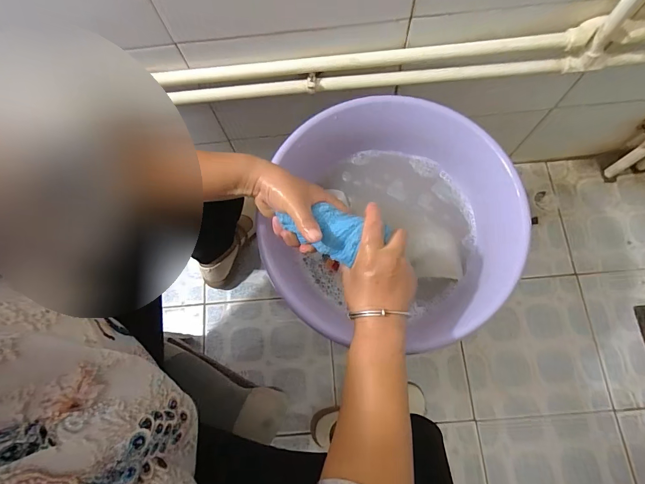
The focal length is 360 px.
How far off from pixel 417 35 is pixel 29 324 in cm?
57.1

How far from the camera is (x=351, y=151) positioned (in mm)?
613

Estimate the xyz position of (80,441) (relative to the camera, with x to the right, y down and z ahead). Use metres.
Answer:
(-0.158, 0.130, 0.235)

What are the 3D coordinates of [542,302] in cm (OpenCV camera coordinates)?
(53.6, 14.8, 87.7)

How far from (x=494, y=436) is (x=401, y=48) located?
79.4 centimetres

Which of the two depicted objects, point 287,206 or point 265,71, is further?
point 265,71

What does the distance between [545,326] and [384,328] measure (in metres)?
0.671

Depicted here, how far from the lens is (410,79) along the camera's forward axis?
22.58 inches

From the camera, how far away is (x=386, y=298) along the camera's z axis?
0.380 meters

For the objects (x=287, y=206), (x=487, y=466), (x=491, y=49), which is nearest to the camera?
(x=287, y=206)

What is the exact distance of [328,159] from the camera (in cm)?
62.1

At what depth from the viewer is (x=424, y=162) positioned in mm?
616

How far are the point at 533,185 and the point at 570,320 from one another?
0.347 metres

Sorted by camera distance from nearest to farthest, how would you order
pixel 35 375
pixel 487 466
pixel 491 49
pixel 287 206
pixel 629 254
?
pixel 35 375, pixel 287 206, pixel 491 49, pixel 487 466, pixel 629 254

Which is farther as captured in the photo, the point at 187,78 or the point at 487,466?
the point at 487,466

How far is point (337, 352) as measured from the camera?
0.846 m

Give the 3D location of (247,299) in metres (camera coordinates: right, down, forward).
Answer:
(-0.183, 0.140, 0.881)

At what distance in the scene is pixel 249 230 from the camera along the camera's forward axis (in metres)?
0.870

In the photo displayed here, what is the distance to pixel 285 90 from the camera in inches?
23.15

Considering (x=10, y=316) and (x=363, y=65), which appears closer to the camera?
(x=10, y=316)

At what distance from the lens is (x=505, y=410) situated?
799 millimetres

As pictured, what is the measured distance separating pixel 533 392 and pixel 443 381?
201 millimetres

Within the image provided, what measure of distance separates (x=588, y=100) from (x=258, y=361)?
89.1 centimetres
